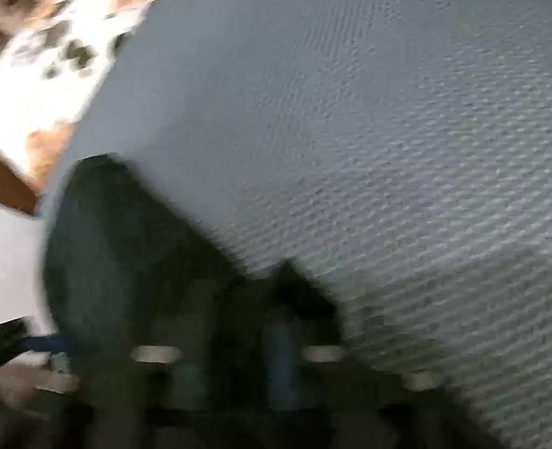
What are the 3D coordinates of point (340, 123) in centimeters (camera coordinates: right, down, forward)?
(3.5, -5.2, 16.7)

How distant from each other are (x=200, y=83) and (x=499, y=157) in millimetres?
242

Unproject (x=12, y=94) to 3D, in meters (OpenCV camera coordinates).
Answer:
(-0.559, -0.277, 0.505)

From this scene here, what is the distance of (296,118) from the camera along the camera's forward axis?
0.615 feet

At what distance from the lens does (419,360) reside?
0.364 ft

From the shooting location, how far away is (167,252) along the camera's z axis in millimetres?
176

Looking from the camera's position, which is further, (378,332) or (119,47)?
(119,47)

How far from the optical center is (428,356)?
0.358 feet

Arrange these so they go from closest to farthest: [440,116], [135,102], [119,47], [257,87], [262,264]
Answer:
[440,116]
[262,264]
[257,87]
[135,102]
[119,47]

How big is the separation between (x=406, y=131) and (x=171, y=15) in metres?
0.418

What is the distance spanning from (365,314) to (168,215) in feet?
0.439

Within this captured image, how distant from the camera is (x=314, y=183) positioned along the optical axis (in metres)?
0.166

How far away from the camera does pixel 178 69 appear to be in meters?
0.309

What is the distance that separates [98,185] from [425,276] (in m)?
0.236

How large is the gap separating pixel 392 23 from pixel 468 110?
0.079 metres

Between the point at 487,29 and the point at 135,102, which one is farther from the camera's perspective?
the point at 135,102

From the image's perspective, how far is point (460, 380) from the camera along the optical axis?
0.324 ft

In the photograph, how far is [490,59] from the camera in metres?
0.121

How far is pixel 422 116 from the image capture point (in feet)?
0.457

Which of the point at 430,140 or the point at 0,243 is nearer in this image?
the point at 430,140

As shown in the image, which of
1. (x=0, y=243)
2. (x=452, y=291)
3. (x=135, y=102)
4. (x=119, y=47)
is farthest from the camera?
(x=0, y=243)

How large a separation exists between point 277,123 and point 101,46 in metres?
0.516

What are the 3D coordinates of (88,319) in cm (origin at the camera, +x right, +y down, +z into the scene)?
(-13.4, 7.2, 20.7)
